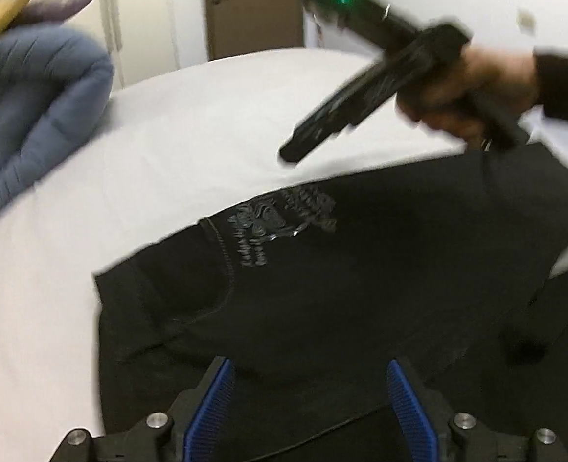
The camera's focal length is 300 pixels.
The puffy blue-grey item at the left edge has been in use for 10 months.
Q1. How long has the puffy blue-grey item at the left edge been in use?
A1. 10 months

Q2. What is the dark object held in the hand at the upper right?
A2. A hand-held gripper tool

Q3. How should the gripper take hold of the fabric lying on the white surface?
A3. Pinch a loose edge or fold gently and lift it slowly so it doesn't snag or bunch up.

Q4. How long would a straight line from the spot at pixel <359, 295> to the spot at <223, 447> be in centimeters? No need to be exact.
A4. 13 cm

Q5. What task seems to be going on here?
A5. Someone seems to be using hand-held grippers to fold or arrange a piece of clothing.

